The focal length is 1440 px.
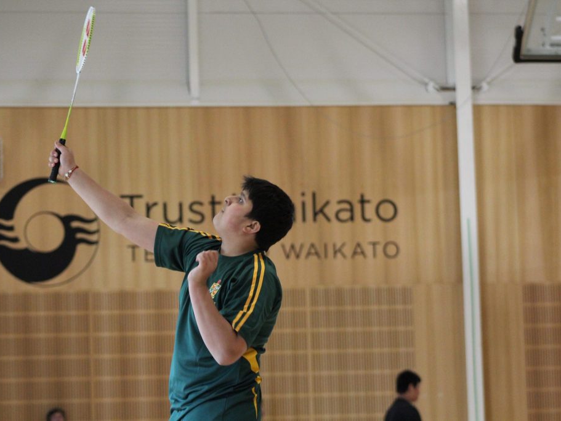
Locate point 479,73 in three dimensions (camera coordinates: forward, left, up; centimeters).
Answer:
(1752, -242, 167)

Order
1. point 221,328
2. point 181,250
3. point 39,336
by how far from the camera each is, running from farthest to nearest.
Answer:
point 39,336 → point 181,250 → point 221,328

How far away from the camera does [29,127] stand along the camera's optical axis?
1637 cm

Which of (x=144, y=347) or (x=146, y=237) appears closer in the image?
(x=146, y=237)

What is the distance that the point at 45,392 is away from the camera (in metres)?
15.9

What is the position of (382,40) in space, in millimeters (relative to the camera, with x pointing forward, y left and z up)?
(17549, -1244, 2068)

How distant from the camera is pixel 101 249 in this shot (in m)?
16.4

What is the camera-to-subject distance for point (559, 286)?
677 inches

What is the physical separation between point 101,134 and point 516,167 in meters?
4.97

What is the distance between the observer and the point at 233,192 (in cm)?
1680

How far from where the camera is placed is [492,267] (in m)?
17.1

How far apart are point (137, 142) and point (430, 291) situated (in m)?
3.84

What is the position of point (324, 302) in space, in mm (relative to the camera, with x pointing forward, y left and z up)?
(16704, -506, -1063)

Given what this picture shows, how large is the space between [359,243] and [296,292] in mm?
974

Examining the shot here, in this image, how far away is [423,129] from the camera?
1735 cm

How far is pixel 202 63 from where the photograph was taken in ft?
55.7

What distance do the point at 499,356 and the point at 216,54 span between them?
4872mm

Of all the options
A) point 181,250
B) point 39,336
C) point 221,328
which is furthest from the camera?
point 39,336

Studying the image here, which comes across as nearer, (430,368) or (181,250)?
(181,250)

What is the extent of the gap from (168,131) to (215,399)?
11.1 m

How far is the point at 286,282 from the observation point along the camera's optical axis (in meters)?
16.7

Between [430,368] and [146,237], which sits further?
[430,368]

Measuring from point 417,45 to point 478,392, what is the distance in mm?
4294
